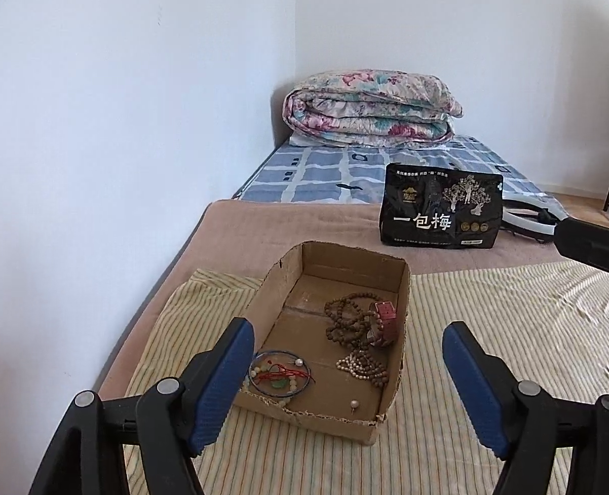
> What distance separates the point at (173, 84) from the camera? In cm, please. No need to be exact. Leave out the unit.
49
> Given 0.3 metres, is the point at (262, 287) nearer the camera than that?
No.
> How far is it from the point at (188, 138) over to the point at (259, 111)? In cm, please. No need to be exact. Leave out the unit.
51
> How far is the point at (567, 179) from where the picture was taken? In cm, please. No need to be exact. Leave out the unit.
154
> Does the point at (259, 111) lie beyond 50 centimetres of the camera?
Yes.
